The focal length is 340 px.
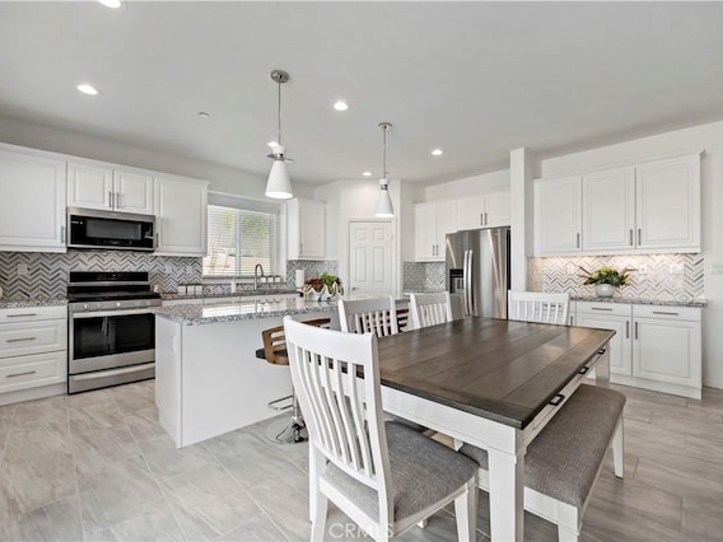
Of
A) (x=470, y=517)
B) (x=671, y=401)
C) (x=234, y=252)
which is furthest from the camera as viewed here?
(x=234, y=252)

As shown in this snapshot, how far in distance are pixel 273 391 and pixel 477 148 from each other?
11.1ft

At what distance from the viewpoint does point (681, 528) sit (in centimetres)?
150

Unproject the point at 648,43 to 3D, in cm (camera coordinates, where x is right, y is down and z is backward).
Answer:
(181, -143, -210)

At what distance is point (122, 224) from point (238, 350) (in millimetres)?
2343

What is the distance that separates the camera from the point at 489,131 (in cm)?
348

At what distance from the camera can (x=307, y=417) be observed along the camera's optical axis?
1248 mm

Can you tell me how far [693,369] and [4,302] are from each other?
617 cm

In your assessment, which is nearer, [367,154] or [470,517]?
[470,517]

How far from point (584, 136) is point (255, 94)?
3.31 m

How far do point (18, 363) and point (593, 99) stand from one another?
545 cm

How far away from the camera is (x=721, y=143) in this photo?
3.19 m

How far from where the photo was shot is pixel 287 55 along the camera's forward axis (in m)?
2.27

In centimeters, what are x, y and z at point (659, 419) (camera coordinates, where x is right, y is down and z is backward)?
(233, 116, -260)

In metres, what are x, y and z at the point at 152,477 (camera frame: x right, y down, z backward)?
(-1.18, 1.17, -1.94)

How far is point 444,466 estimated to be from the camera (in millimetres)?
1169

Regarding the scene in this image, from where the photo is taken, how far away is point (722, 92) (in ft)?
8.74

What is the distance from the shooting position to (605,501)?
1.68 metres

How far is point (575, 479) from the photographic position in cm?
111

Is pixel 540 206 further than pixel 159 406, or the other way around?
pixel 540 206

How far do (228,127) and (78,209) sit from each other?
1716 mm

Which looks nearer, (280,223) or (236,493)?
(236,493)

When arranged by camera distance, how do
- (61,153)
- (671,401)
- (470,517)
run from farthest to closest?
1. (61,153)
2. (671,401)
3. (470,517)
